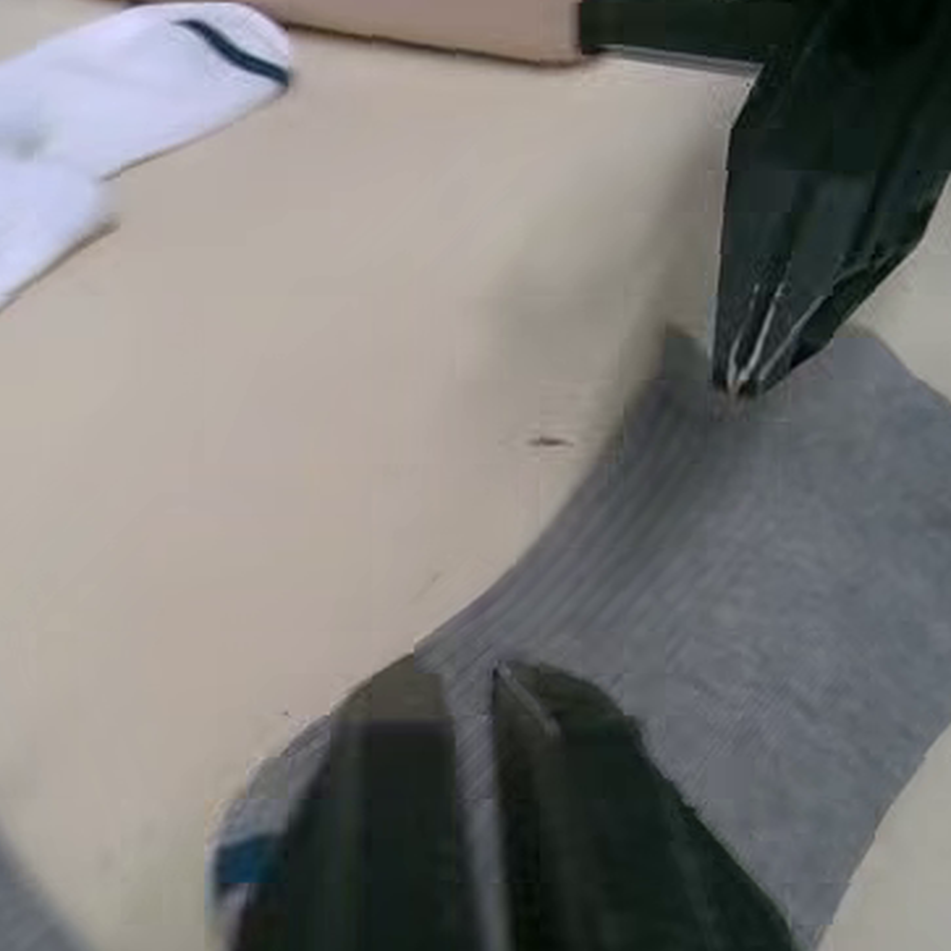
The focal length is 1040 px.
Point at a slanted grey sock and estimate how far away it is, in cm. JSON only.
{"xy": [795, 577], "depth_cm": 18.8}
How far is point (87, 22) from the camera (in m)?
0.367
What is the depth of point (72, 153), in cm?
31.0
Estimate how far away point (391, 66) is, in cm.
34.8
